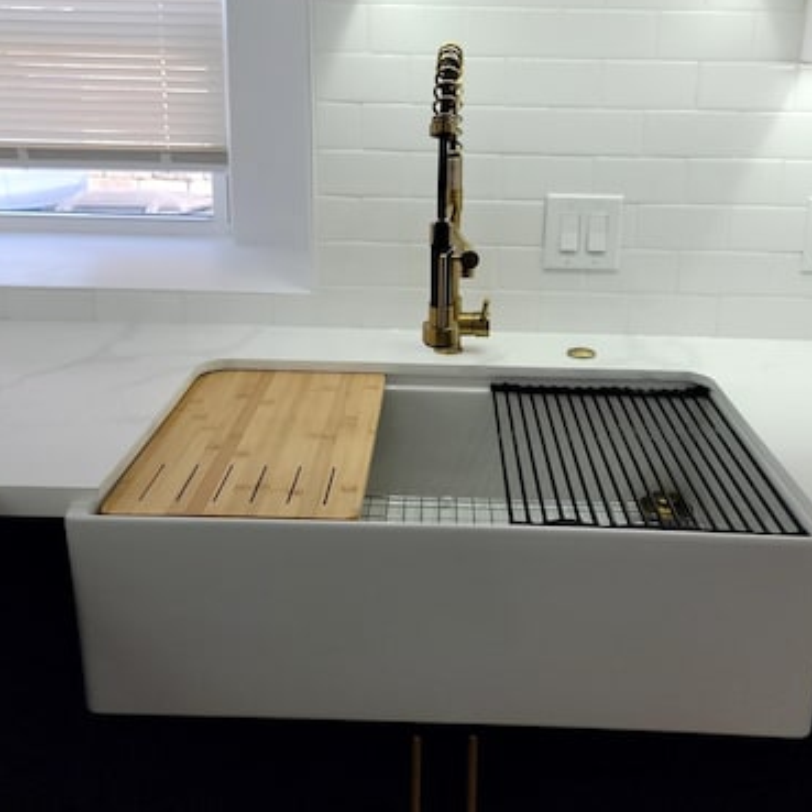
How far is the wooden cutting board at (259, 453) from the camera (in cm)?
125.8
